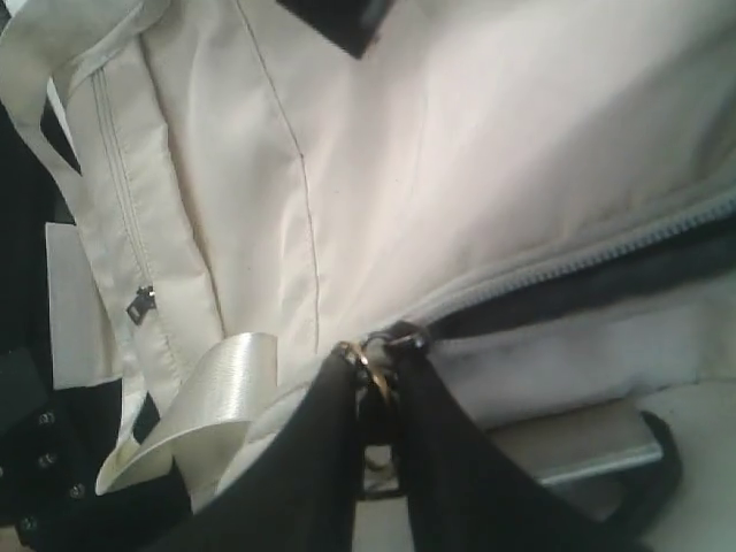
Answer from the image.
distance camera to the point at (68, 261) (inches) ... 15
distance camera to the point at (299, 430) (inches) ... 3
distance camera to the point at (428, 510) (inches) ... 3
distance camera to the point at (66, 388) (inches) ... 14
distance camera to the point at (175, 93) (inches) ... 12
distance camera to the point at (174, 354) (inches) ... 12
